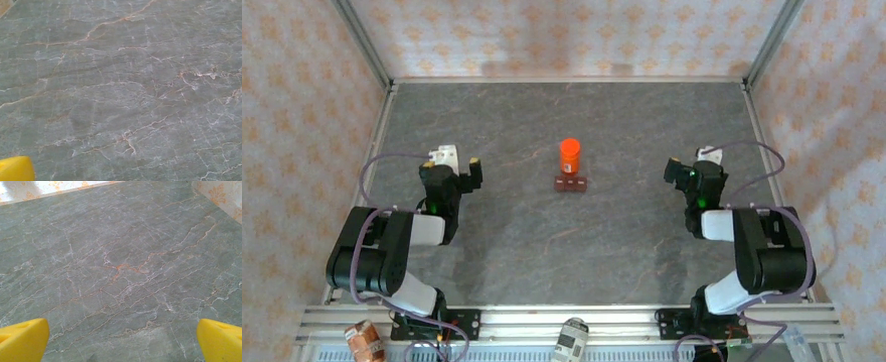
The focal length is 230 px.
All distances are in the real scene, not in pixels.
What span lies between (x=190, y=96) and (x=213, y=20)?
13.9cm

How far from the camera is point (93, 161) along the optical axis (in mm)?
183

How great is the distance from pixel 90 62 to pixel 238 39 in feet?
0.579

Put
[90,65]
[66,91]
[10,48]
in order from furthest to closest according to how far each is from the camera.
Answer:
[10,48]
[90,65]
[66,91]

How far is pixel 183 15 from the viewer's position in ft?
1.003

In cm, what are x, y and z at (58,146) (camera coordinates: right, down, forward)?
(-5.1, 4.7, 19.6)

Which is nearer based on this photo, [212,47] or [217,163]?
[217,163]

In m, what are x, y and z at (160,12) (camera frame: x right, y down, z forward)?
(0.056, -0.112, 0.318)

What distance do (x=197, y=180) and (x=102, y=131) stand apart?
0.086 metres

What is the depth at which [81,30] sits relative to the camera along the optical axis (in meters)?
0.308

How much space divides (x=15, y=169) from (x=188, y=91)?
0.169 meters

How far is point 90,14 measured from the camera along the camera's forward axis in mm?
334

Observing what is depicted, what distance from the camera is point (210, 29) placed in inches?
10.94

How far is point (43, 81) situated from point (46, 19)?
12.9 centimetres

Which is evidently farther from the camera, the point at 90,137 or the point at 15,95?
the point at 15,95

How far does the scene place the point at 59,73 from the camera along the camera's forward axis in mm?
256

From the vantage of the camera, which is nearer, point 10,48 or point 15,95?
point 15,95

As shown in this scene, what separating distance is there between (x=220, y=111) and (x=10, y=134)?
187 mm

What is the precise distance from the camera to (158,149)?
0.182m

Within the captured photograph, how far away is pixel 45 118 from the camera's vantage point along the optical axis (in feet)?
0.714

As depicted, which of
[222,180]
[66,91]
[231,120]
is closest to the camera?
[222,180]

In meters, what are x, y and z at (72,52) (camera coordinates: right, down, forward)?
(-0.057, -0.046, 0.278)

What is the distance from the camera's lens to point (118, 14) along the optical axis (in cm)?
32.4
